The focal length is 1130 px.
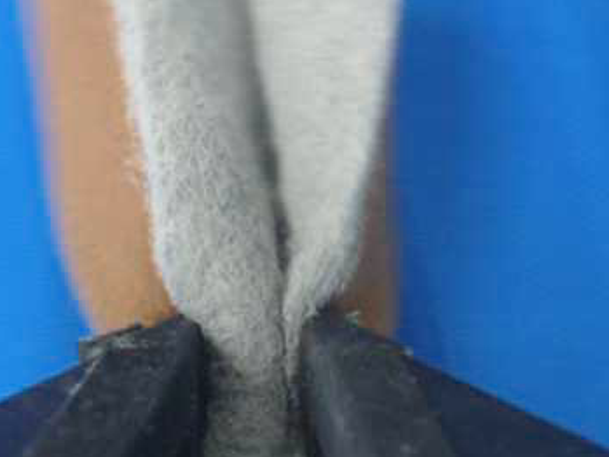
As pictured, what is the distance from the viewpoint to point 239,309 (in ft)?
0.47

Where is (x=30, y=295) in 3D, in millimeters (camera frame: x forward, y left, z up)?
(170, 41, -10)

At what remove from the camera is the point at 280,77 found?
0.16m

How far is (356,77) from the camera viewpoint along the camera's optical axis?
0.519ft

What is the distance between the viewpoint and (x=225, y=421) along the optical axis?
0.15 m

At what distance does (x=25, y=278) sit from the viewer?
170 mm

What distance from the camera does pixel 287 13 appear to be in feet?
0.53

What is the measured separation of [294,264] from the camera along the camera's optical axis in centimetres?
14.9

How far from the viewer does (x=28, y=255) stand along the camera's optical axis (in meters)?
0.17

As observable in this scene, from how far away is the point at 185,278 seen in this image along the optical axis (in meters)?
0.14
